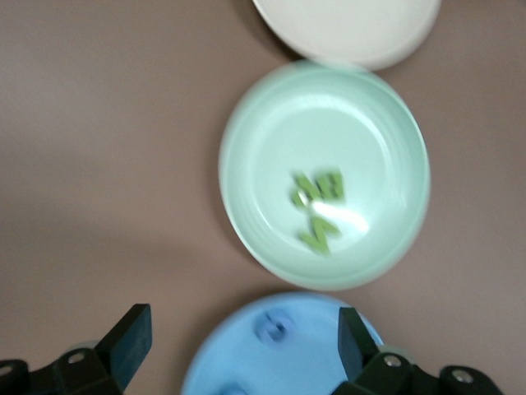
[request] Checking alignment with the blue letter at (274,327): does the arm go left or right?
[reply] right
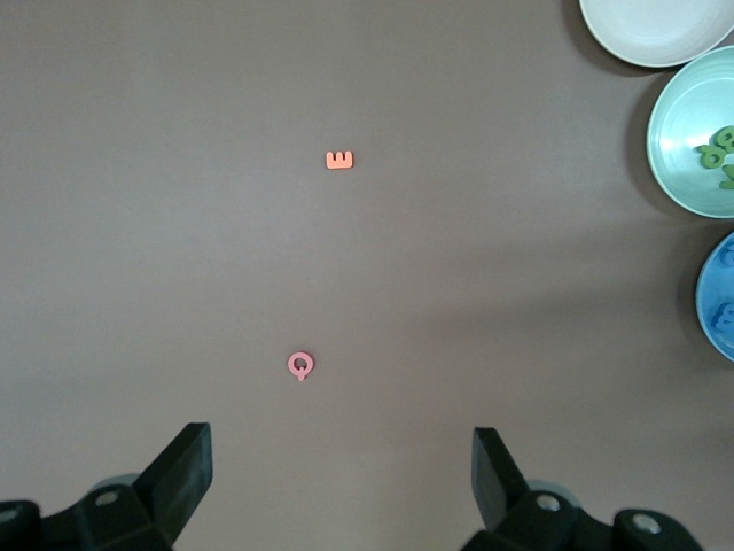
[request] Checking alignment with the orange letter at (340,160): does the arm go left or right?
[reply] left
